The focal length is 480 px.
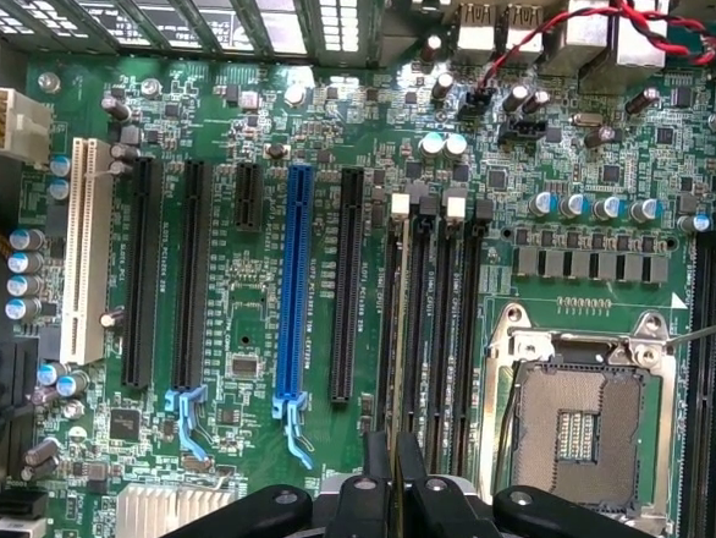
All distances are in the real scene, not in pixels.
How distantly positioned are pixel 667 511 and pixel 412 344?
12.4 centimetres

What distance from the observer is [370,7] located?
0.15 metres

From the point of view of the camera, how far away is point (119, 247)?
0.19 m

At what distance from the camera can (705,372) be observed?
0.19 m

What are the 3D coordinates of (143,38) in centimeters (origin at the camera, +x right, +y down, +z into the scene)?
(-8.3, -9.0, 18.4)

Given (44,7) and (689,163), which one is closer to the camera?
(44,7)

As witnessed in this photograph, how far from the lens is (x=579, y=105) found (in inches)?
7.67

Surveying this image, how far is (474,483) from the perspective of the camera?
19.3cm

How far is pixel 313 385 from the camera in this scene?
0.20 m

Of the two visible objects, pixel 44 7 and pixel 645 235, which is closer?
pixel 44 7

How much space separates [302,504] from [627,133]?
18.6cm

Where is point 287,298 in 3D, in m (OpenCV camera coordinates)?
(-0.027, 0.012, 0.186)

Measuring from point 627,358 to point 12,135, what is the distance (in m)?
0.25

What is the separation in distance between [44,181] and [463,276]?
0.575ft

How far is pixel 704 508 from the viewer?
193mm

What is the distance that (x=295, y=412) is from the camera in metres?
0.18

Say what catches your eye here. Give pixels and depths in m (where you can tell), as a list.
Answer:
- ram (401, 333)
- open CPU socket (576, 427): 0.194 m
